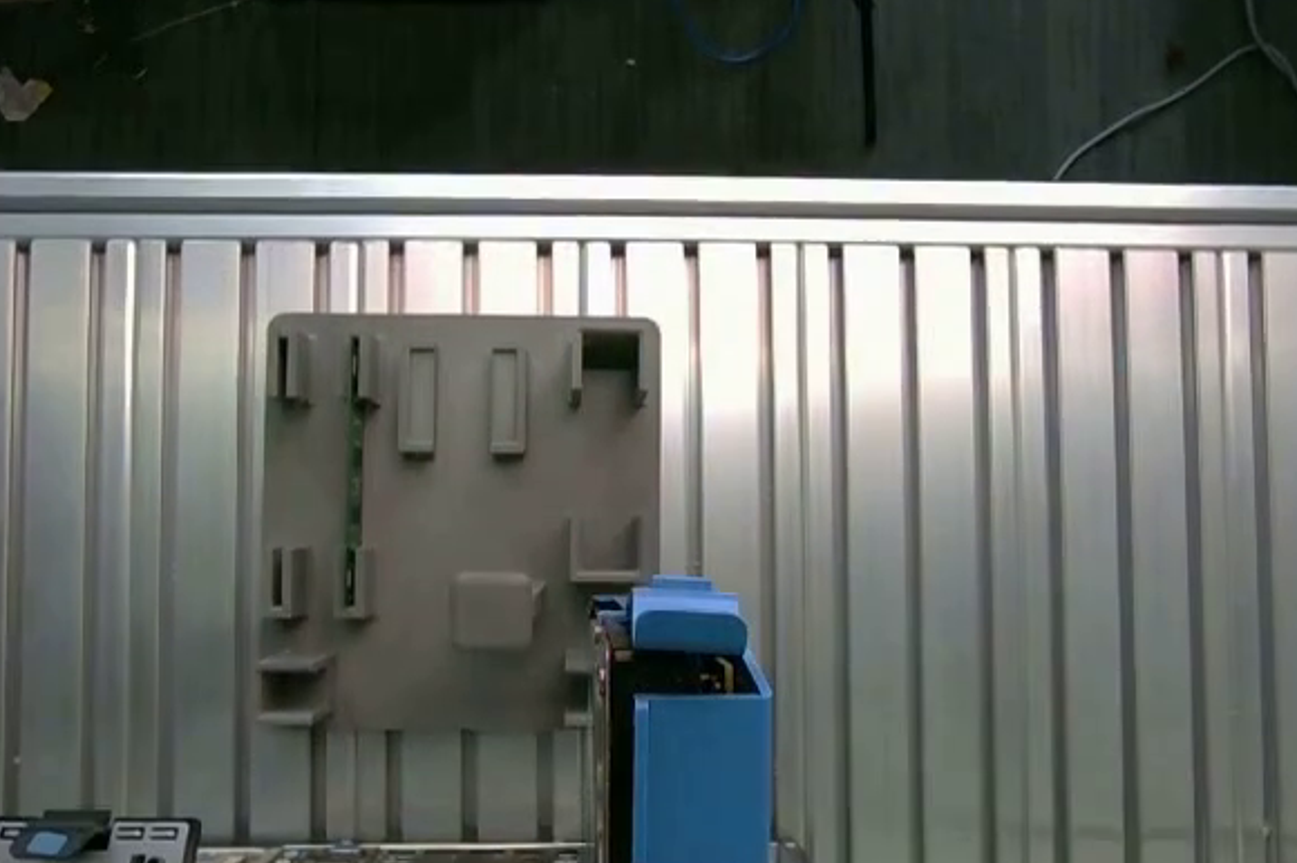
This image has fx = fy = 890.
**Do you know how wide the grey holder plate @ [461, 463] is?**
Approximately 20.3 centimetres

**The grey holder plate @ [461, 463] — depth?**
Approximately 45.9 centimetres

